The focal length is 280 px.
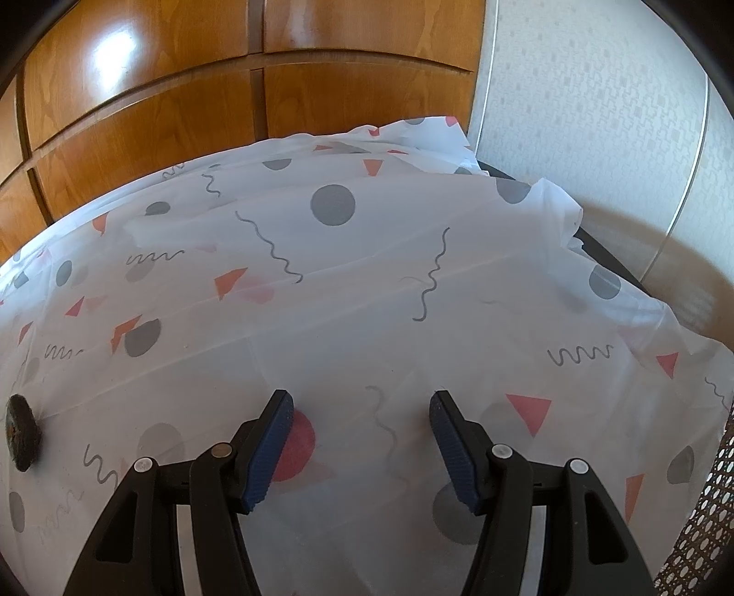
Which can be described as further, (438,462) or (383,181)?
(383,181)

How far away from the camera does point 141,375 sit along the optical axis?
0.398 ft

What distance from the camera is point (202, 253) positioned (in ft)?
0.642

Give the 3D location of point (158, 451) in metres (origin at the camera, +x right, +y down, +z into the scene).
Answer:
(-0.096, 0.063, 0.098)

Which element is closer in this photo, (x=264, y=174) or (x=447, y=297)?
(x=447, y=297)

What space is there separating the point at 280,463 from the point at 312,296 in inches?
3.80

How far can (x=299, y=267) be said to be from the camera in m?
0.184

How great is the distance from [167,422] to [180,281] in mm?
108

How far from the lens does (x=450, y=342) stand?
14.7 centimetres

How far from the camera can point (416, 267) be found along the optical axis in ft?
0.601

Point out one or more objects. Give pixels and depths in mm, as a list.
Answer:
- tablecloth (367,275): 178 mm

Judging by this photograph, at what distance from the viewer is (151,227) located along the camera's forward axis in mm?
207

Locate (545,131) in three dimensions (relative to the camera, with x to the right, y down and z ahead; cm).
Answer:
(29.9, -30.6, 30.8)

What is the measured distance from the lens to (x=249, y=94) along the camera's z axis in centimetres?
26.8

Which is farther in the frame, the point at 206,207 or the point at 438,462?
the point at 206,207

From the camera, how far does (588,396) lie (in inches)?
4.86

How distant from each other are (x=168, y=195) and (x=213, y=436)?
0.811ft

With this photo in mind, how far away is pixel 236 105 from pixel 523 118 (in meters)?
0.451
